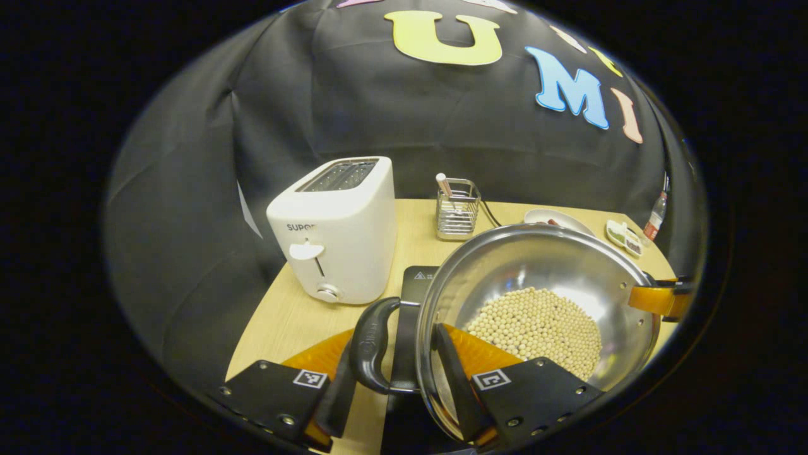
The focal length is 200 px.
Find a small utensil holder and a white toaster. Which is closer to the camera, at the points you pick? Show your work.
Small utensil holder: pixel (456, 207), depth: about 38.0 cm
White toaster: pixel (332, 213), depth: about 17.4 cm
Comparison: 17.4 < 38.0
Closer to the camera: white toaster
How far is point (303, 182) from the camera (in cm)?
23.6
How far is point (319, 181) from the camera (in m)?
0.241
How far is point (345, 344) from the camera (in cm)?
10.3
